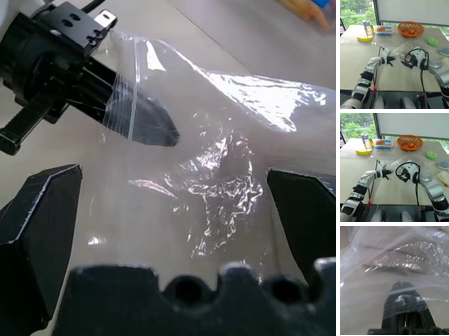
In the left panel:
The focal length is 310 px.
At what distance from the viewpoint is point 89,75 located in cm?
16.0

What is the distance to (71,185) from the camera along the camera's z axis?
0.297 ft

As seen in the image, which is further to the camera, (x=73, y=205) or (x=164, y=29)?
(x=164, y=29)

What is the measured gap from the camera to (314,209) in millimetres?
77

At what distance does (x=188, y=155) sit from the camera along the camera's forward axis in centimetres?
19.9

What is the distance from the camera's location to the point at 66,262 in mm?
79

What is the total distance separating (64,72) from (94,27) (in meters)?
0.033

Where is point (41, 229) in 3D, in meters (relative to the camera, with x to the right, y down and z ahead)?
(-0.028, 0.013, 0.065)

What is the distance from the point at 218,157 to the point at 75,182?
12.0cm

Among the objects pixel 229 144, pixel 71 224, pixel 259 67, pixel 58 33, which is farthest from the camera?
pixel 259 67

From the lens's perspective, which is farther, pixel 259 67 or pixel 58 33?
pixel 259 67

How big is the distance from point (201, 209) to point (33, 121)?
0.112 meters

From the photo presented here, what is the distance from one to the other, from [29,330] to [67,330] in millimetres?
32

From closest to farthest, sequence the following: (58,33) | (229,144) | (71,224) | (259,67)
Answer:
(71,224) → (58,33) → (229,144) → (259,67)

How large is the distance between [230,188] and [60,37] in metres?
0.134

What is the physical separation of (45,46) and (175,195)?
11.4 cm

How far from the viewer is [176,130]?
19.3cm

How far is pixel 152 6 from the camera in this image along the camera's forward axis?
0.983 ft

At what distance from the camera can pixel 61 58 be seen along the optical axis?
14.7 cm

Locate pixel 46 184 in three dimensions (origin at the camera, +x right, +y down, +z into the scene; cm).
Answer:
(-3.0, 0.4, 7.2)

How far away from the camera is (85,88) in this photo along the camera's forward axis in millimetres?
161

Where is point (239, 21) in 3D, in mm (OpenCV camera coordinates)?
(76, -157, 320)
